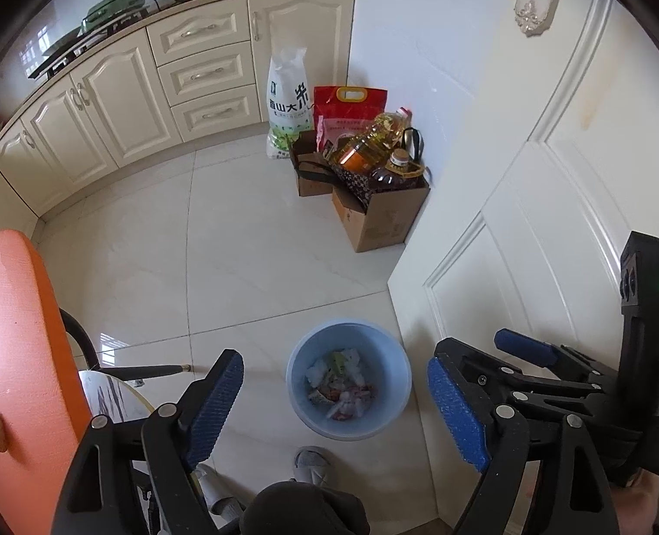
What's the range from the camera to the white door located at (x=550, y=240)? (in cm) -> 22.4
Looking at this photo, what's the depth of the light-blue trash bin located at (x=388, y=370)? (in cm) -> 57.9
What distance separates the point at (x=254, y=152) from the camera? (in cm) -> 110.5
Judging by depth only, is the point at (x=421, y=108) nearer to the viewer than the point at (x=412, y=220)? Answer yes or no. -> Yes.
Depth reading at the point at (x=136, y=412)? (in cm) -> 25.8
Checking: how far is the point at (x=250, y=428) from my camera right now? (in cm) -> 61.8
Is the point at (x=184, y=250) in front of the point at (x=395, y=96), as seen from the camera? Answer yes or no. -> No.
